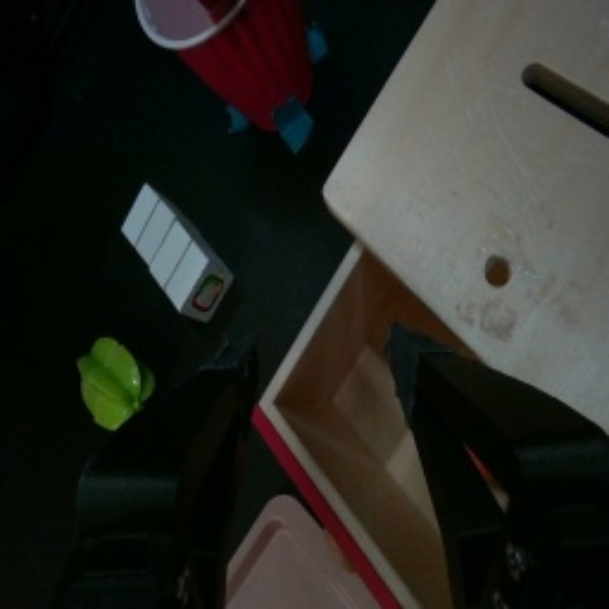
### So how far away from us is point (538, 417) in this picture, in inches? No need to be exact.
3 inches or so.

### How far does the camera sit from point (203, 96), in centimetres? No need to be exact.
That's 41 centimetres.

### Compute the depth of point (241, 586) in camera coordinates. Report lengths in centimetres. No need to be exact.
The depth is 31 centimetres.

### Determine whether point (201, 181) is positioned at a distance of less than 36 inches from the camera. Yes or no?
Yes

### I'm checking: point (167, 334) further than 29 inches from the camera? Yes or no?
No

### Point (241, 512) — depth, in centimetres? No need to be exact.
About 33 centimetres.

